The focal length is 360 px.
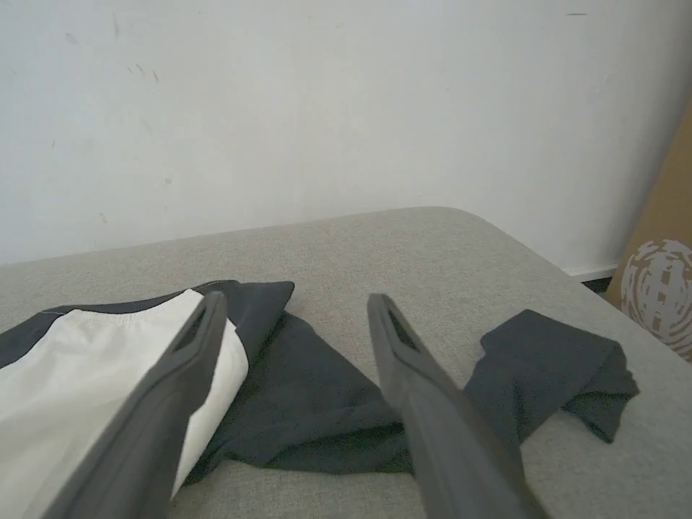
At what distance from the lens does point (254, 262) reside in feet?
1.277

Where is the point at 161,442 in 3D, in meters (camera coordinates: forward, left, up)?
(0.061, 0.034, -0.034)

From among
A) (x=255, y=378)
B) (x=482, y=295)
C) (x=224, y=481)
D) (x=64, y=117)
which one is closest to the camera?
(x=224, y=481)

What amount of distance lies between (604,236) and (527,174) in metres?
0.279

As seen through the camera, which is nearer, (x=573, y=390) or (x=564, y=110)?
(x=573, y=390)

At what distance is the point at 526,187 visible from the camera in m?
0.688

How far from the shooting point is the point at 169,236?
56.5cm

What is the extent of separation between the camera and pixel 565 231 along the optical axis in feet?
2.540

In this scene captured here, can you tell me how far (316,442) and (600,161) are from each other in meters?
0.744

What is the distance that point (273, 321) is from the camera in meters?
0.266

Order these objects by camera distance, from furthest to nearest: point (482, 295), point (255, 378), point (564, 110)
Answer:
1. point (564, 110)
2. point (482, 295)
3. point (255, 378)

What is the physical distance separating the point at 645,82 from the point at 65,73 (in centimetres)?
89.5

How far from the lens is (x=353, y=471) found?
0.199m

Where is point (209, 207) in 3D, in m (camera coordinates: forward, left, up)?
(0.558, 0.224, 0.084)

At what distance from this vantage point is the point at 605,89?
2.042 feet

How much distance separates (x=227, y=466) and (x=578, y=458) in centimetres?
20.4

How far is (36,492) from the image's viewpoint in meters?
0.157

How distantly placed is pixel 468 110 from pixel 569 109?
18.4 cm

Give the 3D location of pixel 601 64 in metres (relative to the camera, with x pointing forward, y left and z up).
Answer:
(0.597, -0.403, 0.309)

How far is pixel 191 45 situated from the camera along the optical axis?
0.438 m

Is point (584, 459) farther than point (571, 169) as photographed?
No

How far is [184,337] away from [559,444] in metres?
0.237

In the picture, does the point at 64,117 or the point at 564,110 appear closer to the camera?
the point at 64,117
